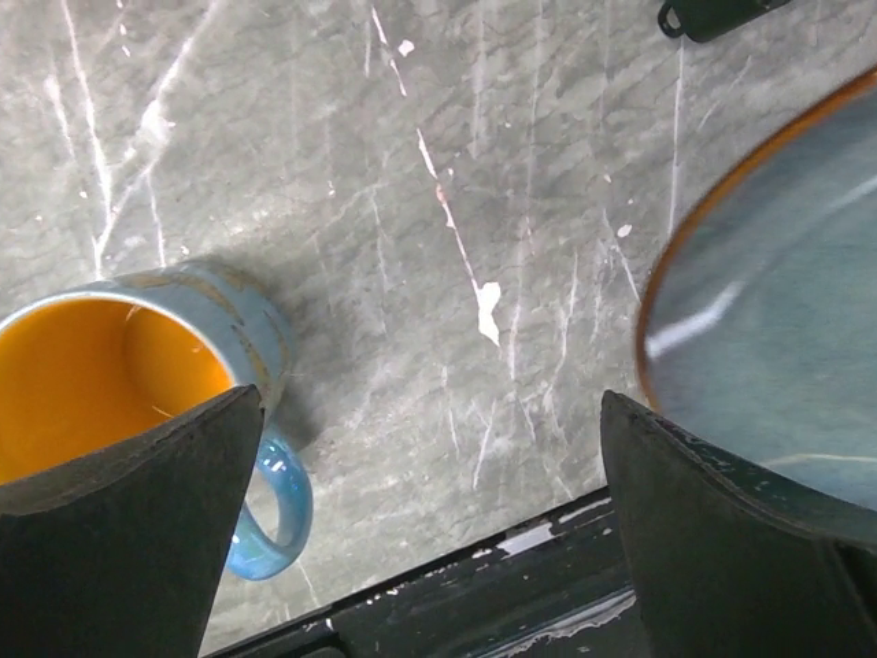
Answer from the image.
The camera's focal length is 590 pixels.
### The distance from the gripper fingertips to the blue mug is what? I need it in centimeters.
Approx. 19.1 cm.

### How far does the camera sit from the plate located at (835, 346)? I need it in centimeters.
Approx. 17.6 cm.

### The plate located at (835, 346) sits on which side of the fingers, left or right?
Right.

